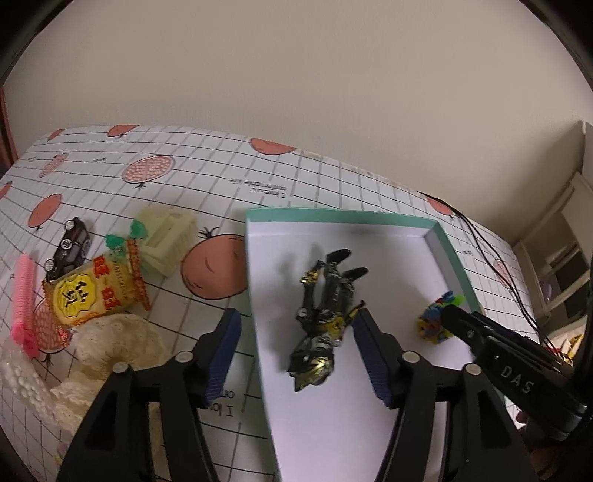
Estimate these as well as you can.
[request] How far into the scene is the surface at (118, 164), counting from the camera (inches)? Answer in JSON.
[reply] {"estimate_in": 9}
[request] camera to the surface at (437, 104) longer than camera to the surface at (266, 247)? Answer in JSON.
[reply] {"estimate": true}
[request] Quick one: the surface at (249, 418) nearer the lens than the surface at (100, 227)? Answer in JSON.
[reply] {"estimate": true}
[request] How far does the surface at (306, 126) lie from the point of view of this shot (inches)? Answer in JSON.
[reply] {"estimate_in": 13}
